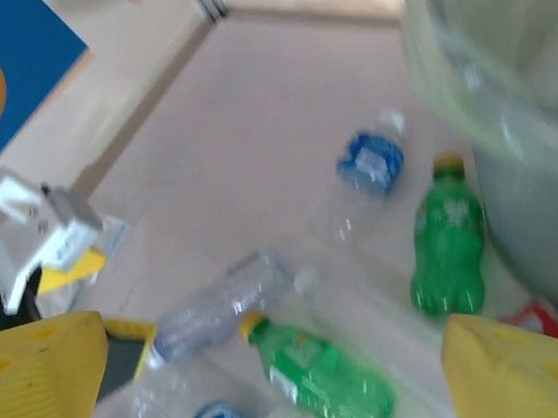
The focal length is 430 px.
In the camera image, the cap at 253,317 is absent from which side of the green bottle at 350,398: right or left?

right

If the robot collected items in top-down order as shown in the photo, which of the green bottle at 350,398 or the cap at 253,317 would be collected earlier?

the cap

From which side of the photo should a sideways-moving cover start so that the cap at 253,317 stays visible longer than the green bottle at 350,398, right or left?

right

